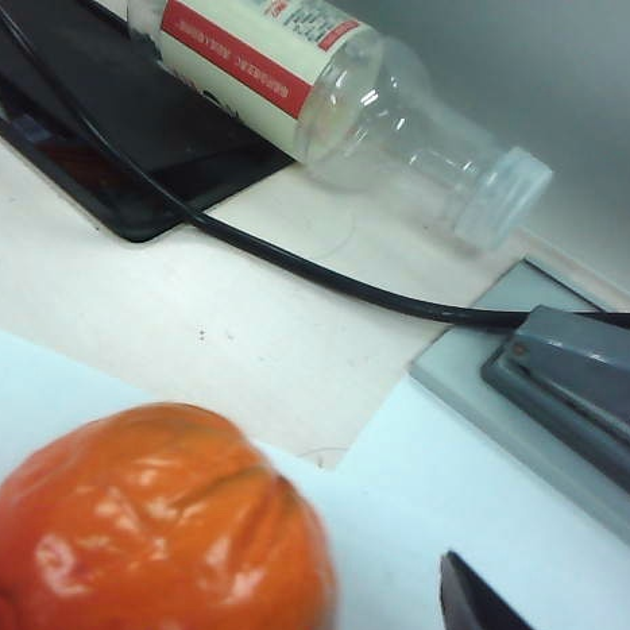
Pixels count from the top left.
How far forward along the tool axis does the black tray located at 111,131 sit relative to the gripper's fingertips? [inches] 8.4 in
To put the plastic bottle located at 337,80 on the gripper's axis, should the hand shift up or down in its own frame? Up
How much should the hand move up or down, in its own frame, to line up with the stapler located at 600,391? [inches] Down 1.6 in
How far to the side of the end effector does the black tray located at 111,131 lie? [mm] Left 60 mm
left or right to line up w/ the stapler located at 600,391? Right
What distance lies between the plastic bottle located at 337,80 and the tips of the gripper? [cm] 21.0 cm
